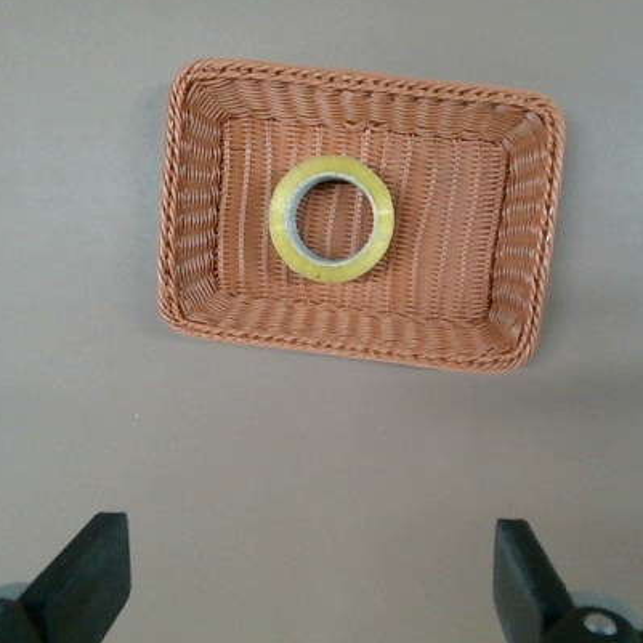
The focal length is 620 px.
Would a photo of the yellowish translucent tape roll taken from the same distance as one of the yellow wicker tray at (467, 157) show it larger? No
Which side of centre would the yellow wicker tray at (467, 157) appear on in a copy of this photo wrongly mirrored left-to-right once, left or right? Left
